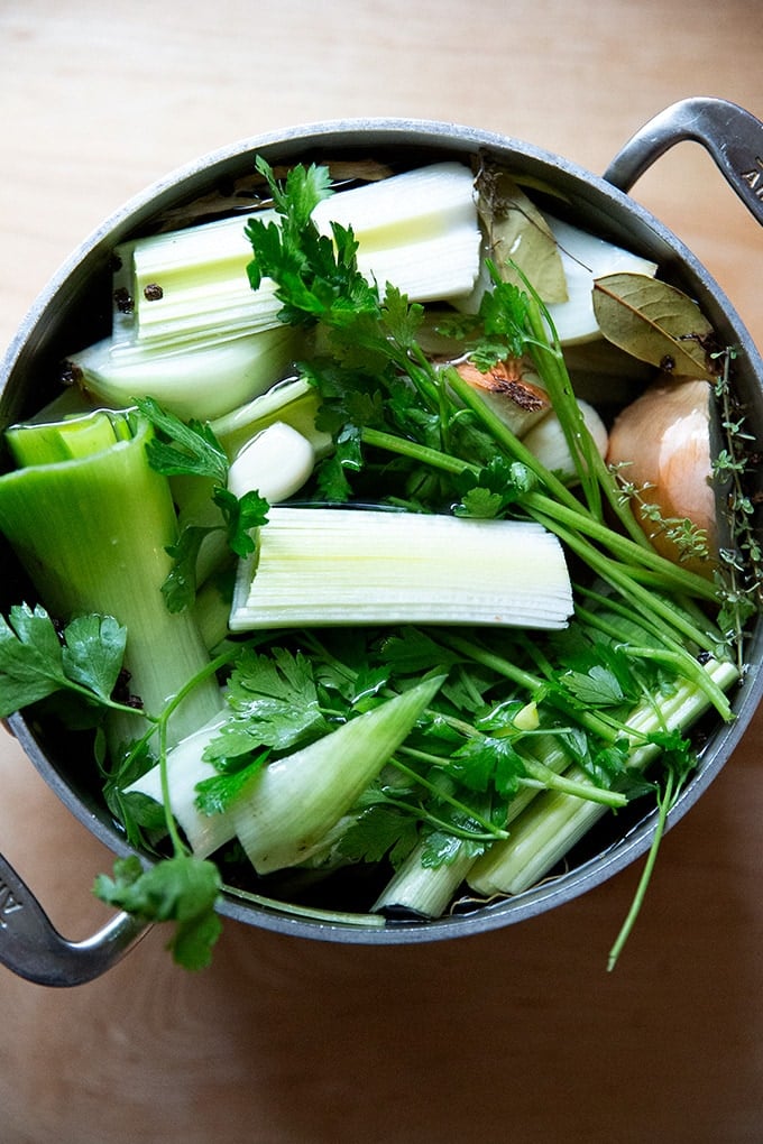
how big is the leek seen at <220, 255> lengthwise
A. 0.039 meters
B. 0.022 meters
C. 0.120 meters
D. 0.068 meters
C
What length does the chopped vegetable seen at <400, 572> have?
A. 0.104 meters
B. 0.179 meters
C. 0.308 meters
A
If you measured straight from the chopped vegetable seen at <400, 572> to the onion seen at <669, 460> with a ruler, what would you get?
A. 0.097 meters
B. 0.154 meters
A
